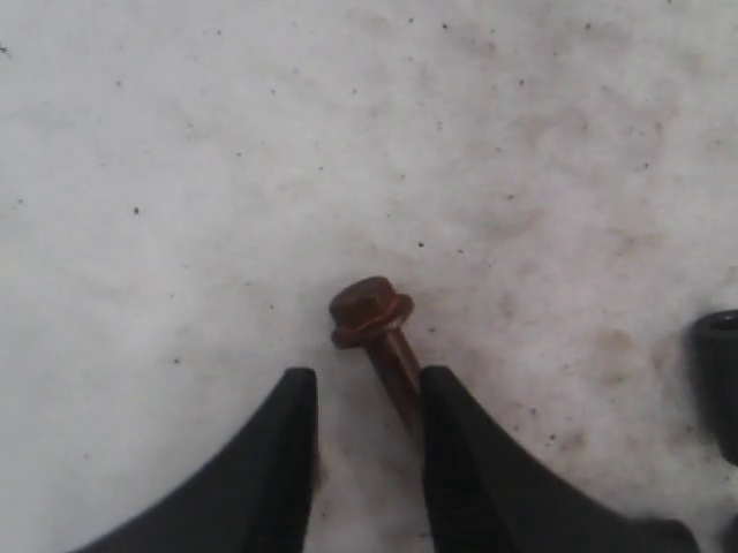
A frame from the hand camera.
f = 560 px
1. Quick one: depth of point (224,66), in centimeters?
13.1
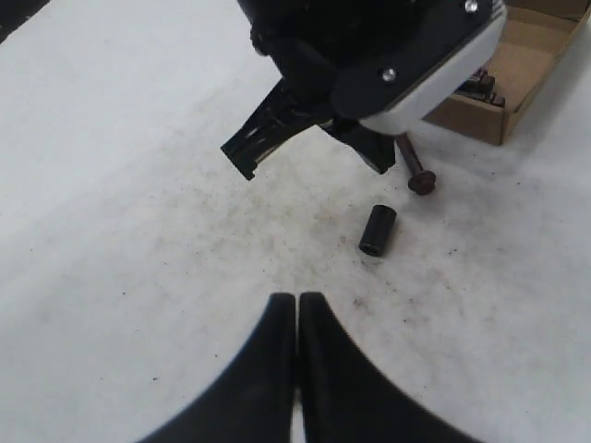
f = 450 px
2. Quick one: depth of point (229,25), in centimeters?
52.0
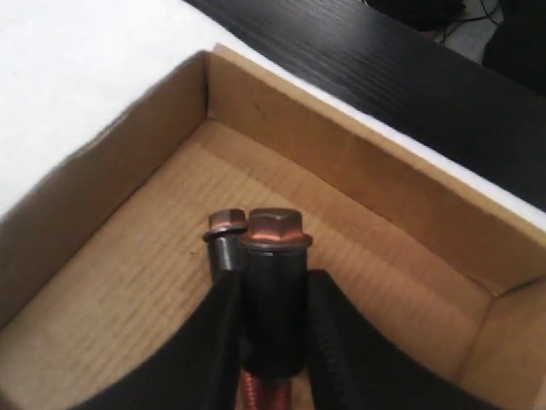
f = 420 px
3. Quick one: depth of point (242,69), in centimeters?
16.4
